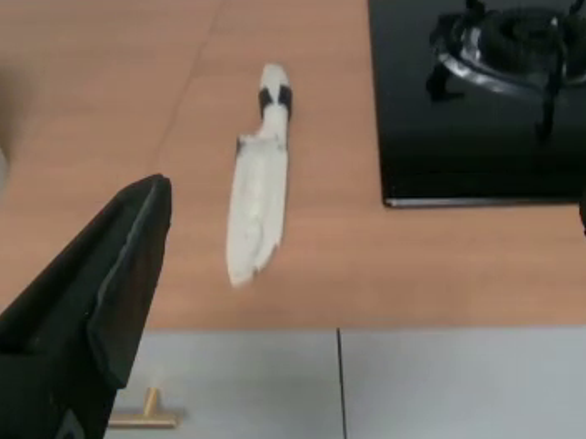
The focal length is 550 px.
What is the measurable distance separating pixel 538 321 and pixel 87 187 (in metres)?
0.327

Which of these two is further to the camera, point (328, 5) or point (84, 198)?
point (328, 5)

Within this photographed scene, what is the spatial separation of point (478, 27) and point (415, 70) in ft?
0.333

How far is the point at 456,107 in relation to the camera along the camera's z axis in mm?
446

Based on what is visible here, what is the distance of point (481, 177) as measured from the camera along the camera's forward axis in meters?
0.387

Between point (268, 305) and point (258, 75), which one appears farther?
point (258, 75)

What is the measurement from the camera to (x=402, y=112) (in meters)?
0.445

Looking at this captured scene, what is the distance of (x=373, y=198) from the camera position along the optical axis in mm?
383

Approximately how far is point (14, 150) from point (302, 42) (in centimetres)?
27.9

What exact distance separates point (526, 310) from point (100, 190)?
307mm

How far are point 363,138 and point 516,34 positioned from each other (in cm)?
21.1

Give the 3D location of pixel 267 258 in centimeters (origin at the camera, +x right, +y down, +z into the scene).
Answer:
(-1.6, 2.5, 35.2)

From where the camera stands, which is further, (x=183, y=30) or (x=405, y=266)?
(x=183, y=30)

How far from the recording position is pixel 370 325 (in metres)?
0.331

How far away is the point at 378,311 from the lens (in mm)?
326

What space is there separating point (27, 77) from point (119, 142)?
0.161 meters

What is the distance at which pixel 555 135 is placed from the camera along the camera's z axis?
413 millimetres

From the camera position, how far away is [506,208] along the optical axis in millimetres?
365

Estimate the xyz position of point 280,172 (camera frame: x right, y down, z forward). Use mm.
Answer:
(-8, -35, 395)

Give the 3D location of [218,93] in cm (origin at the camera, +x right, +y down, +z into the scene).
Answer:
(-6.5, -11.3, 49.2)

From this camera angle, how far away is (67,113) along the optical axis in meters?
0.489
